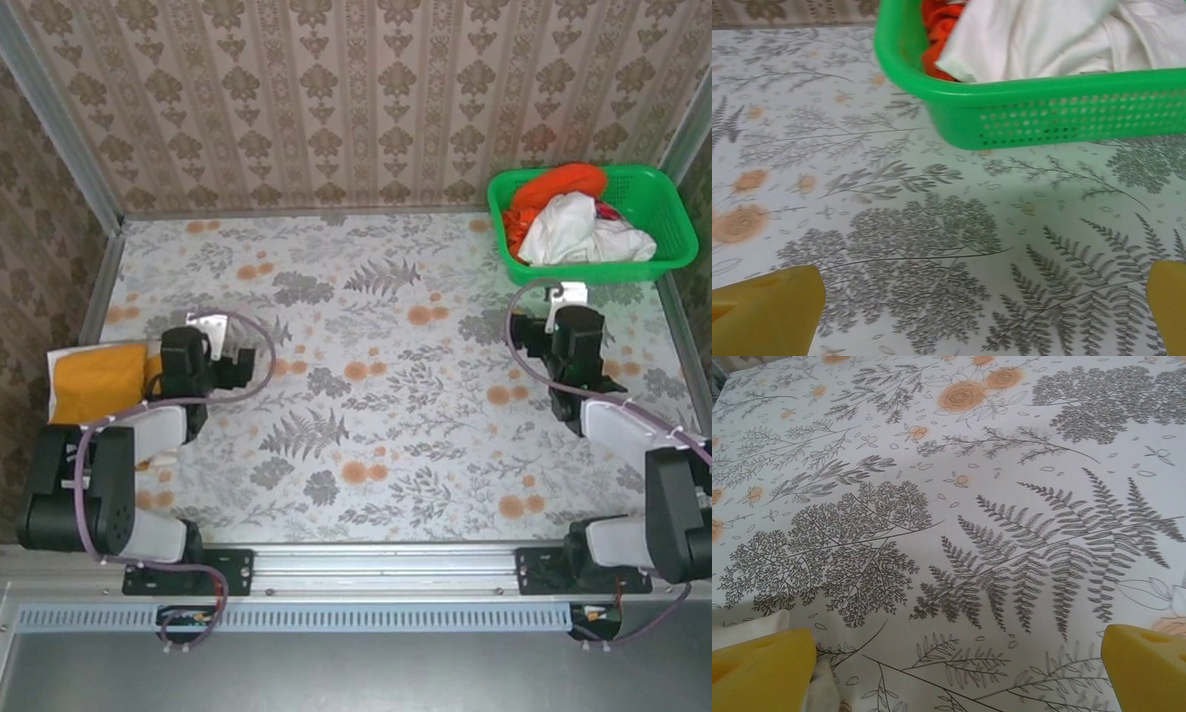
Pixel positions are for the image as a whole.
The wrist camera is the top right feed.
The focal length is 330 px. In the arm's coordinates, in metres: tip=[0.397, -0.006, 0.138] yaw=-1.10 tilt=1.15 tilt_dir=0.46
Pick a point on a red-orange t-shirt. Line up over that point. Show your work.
Red-orange t-shirt: at (942, 12)
Going straight down, the gripper lands at: (982, 355)
Error right in the picture ~ -0.030 m
Error up in the picture ~ 0.241 m
Picture right, in the arm's axes = (cos(yaw), sin(yaw)) = (cos(-1.10), sin(-1.10)) = (0.454, -0.891)
Picture up, in the arm's axes = (-sin(yaw), cos(yaw)) = (0.891, 0.454)
Move = error right * picture right + error up * picture up = -0.030 * (0.454, -0.891) + 0.241 * (0.891, 0.454) = (0.201, 0.136) m
Target = tip + move = (0.397, -0.006) + (0.201, 0.136) = (0.598, 0.130) m
Distance to move = sqrt(0.201**2 + 0.136**2) = 0.243 m
Lined up to begin with (within 0.02 m)? 0.243 >= 0.02, so no
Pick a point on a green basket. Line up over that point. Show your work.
Green basket: at (1072, 113)
Going straight down, the gripper lands at: (982, 355)
Error right in the picture ~ 0.066 m
Error up in the picture ~ 0.138 m
Picture right, in the arm's axes = (cos(yaw), sin(yaw)) = (cos(-1.10), sin(-1.10)) = (0.454, -0.891)
Picture up, in the arm's axes = (-sin(yaw), cos(yaw)) = (0.891, 0.454)
Move = error right * picture right + error up * picture up = 0.066 * (0.454, -0.891) + 0.138 * (0.891, 0.454) = (0.153, 0.004) m
Target = tip + move = (0.397, -0.006) + (0.153, 0.004) = (0.550, -0.002) m
Distance to move = sqrt(0.153**2 + 0.004**2) = 0.153 m
Lined up to begin with (within 0.02 m)? 0.153 >= 0.02, so no
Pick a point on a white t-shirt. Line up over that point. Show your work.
White t-shirt: at (1046, 12)
Going straight down, the gripper lands at: (982, 355)
Error right in the picture ~ 0.047 m
Error up in the picture ~ 0.186 m
Picture right, in the arm's axes = (cos(yaw), sin(yaw)) = (cos(-1.10), sin(-1.10)) = (0.454, -0.891)
Picture up, in the arm's axes = (-sin(yaw), cos(yaw)) = (0.891, 0.454)
Move = error right * picture right + error up * picture up = 0.047 * (0.454, -0.891) + 0.186 * (0.891, 0.454) = (0.187, 0.043) m
Target = tip + move = (0.397, -0.006) + (0.187, 0.043) = (0.584, 0.037) m
Distance to move = sqrt(0.187**2 + 0.043**2) = 0.192 m
Lined up to begin with (within 0.02 m)? 0.192 >= 0.02, so no
